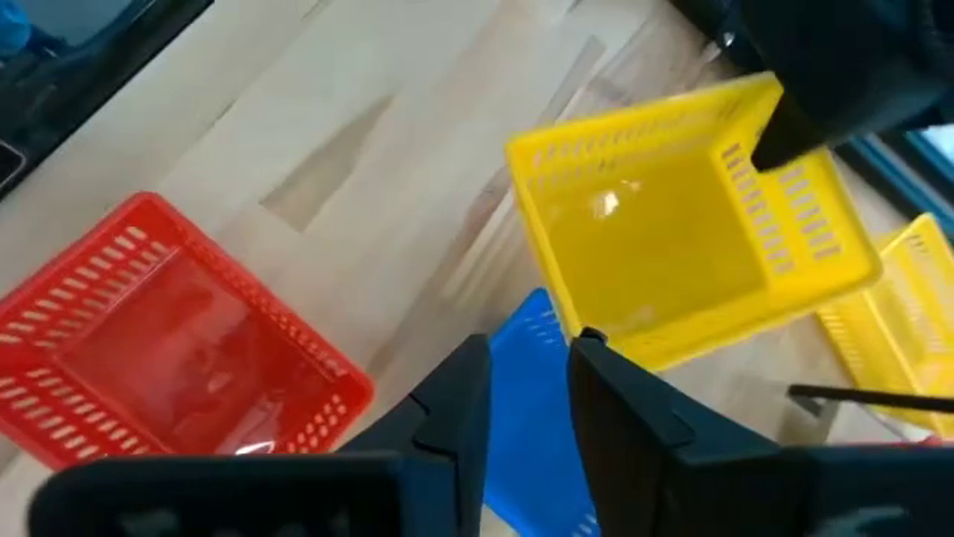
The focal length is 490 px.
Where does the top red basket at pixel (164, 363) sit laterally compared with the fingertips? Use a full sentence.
With respect to the gripper tips, the lateral displacement of the top red basket at pixel (164, 363) is 19.0 cm to the left.
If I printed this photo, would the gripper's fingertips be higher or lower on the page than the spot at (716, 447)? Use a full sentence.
In the photo, the gripper's fingertips appear higher than the spot at (716, 447).
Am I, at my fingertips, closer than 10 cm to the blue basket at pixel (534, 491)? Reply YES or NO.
NO
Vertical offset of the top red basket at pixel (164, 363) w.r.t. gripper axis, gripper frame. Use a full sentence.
For the arm to point straight at the top red basket at pixel (164, 363), its up/down shift in the gripper's own frame is 8.7 cm down.
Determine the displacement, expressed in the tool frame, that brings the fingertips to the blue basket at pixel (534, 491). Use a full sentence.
Measured from the fingertips in the tool frame, the blue basket at pixel (534, 491) lies 2.1 cm to the right, 19.5 cm down and 15.3 cm forward.
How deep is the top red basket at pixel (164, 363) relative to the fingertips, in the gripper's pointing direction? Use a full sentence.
Only counting the approach direction, the top red basket at pixel (164, 363) is forward of the fingertip plane by 13.6 cm.
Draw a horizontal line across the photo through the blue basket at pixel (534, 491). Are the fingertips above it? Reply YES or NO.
YES.
